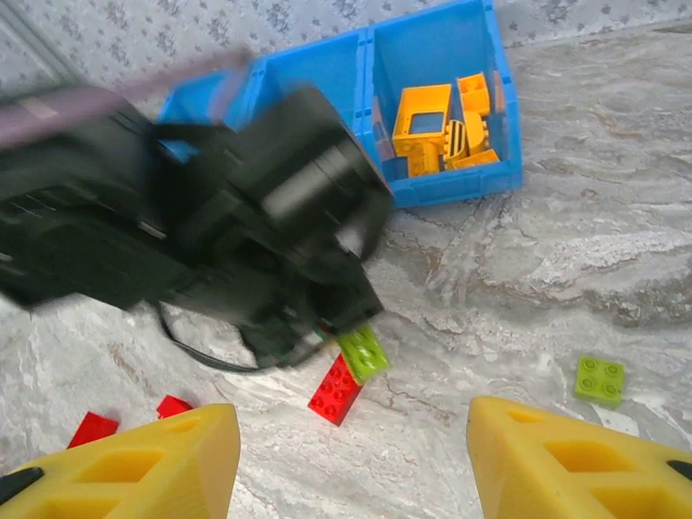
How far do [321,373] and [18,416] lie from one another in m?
0.41

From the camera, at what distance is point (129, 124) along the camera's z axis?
0.552ft

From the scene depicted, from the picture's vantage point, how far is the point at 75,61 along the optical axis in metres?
0.83

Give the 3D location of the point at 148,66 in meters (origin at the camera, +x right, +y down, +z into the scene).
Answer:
(-0.381, -0.371, 0.801)

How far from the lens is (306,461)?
39.1cm

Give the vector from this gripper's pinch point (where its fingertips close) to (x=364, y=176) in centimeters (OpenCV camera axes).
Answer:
(0.6, -7.1, 8.7)

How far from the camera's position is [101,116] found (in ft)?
0.52

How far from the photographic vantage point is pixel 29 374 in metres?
0.56

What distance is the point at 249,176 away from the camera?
0.17 m

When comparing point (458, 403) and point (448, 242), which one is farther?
point (448, 242)

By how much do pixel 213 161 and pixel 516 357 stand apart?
1.042ft

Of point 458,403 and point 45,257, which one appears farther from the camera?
point 458,403

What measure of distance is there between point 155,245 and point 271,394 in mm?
318

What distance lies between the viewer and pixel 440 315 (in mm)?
425

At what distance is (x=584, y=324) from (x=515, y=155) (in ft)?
0.57

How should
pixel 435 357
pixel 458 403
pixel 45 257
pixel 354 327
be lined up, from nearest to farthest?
pixel 45 257 → pixel 354 327 → pixel 458 403 → pixel 435 357

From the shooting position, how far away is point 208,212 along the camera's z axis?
0.562 ft

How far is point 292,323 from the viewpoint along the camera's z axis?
0.835 ft

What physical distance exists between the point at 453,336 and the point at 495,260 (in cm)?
9.4

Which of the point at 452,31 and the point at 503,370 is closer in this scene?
the point at 503,370

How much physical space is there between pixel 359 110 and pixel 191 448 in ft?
1.42

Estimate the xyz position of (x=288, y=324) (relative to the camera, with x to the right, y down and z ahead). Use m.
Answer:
(-0.036, 0.039, 0.253)

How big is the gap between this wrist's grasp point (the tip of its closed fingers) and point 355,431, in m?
0.32

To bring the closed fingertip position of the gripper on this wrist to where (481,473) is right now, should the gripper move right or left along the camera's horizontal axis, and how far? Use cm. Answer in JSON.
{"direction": "right", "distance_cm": 2.7}

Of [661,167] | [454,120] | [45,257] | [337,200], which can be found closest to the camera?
[45,257]

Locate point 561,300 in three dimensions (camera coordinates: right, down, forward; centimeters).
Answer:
(20.2, 3.8, 39.5)

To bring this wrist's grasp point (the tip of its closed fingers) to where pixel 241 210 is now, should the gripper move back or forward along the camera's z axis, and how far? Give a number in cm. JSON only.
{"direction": "forward", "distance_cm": 7.9}
